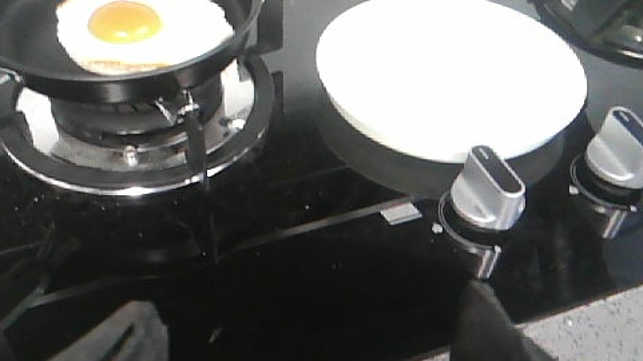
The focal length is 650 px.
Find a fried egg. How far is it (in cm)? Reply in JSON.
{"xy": [146, 26], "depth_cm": 37.7}
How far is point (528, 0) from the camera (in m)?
0.564
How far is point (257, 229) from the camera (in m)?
0.372
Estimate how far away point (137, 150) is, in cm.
39.5
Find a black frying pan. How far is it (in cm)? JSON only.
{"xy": [10, 7], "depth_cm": 39.4}
